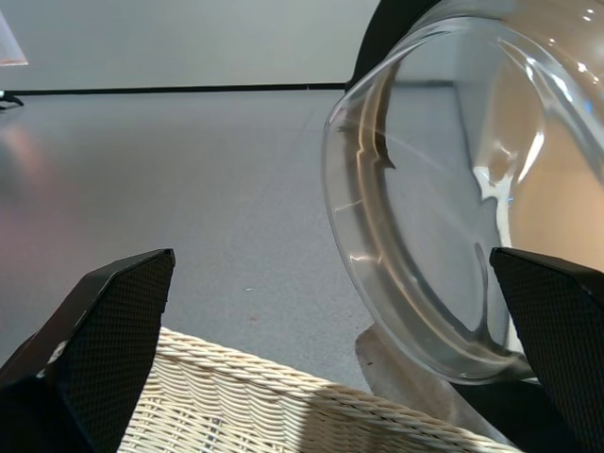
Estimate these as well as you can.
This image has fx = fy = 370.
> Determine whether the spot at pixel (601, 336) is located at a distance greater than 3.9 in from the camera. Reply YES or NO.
NO
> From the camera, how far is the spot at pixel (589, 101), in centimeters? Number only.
17.5
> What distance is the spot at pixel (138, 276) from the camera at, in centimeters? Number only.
8.9
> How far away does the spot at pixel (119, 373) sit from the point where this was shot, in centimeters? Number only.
7.7
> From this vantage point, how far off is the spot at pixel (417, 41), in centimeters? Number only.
26.0
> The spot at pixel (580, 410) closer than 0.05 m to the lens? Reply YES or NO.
NO
